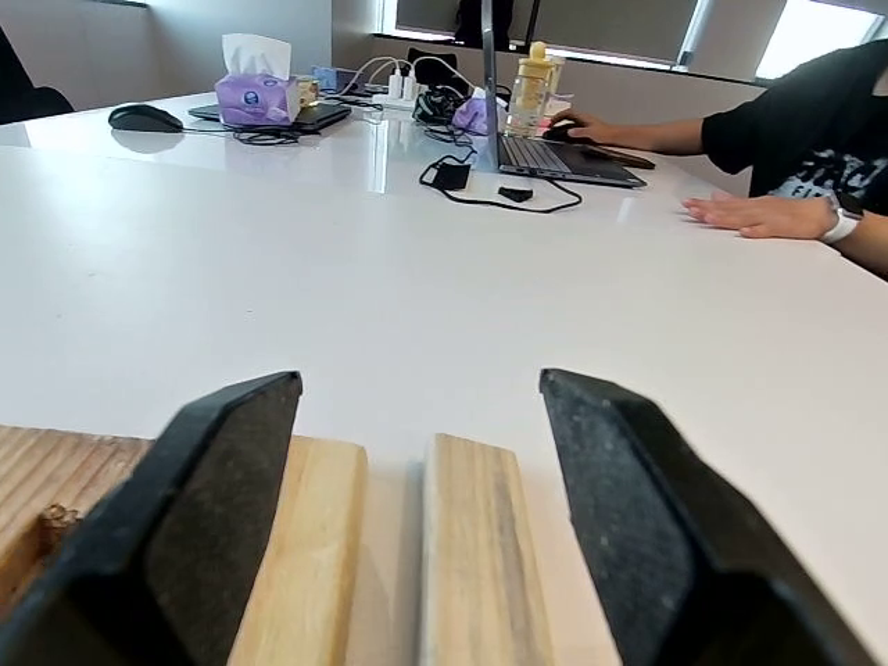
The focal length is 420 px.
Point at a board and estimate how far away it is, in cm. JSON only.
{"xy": [486, 618], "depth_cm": 11.4}
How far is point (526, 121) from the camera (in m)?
0.916
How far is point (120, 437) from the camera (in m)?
0.145
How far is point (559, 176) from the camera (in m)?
0.665
